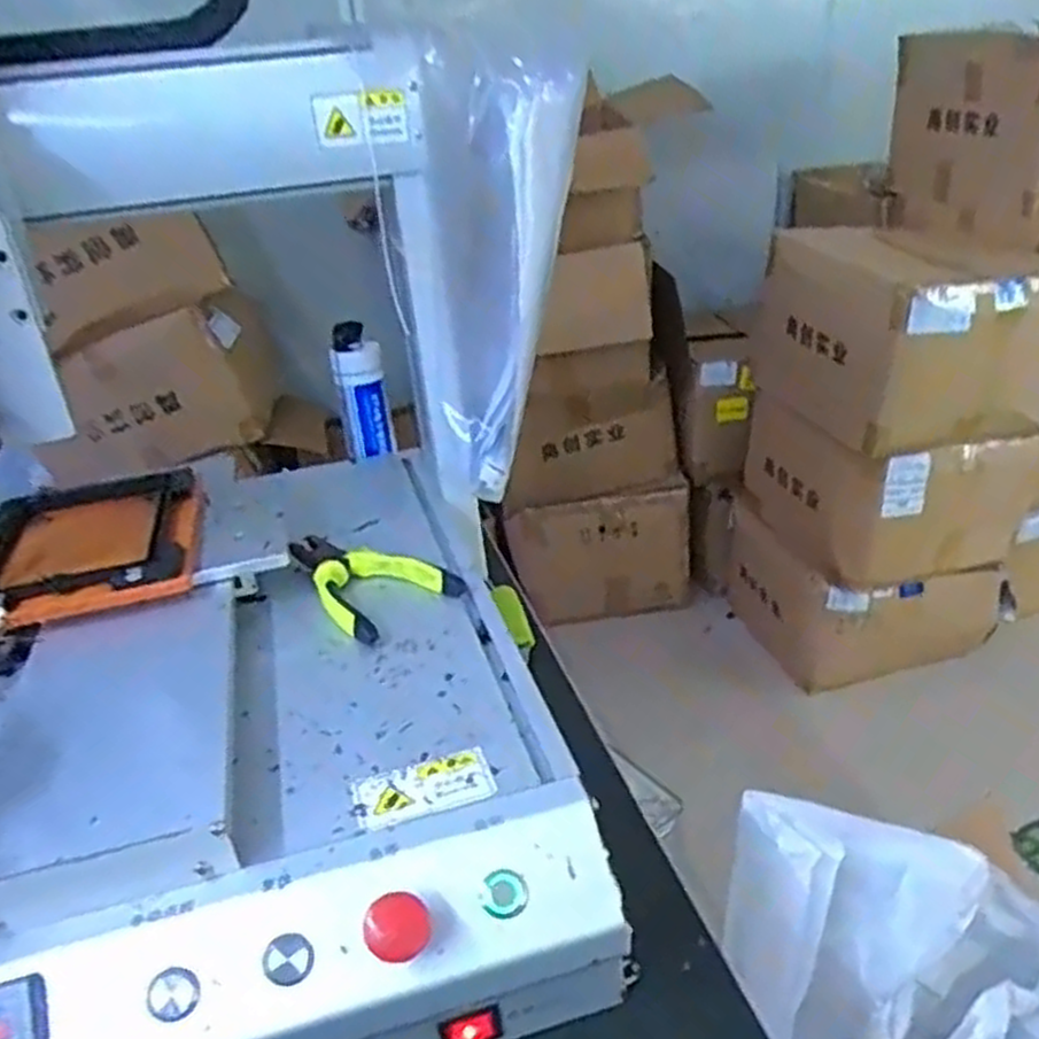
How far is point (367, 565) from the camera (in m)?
0.646
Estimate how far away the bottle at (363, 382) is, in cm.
88.9
